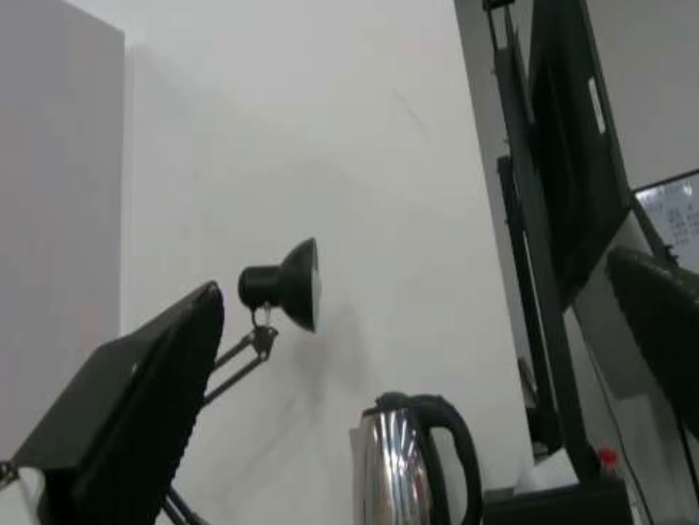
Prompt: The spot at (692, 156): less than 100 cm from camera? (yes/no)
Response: no

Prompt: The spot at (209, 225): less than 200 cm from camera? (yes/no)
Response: yes

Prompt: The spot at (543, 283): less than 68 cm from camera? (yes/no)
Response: no

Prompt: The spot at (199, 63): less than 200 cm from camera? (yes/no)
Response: yes

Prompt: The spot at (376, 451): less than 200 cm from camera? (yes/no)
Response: yes

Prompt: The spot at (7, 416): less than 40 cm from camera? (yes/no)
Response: no

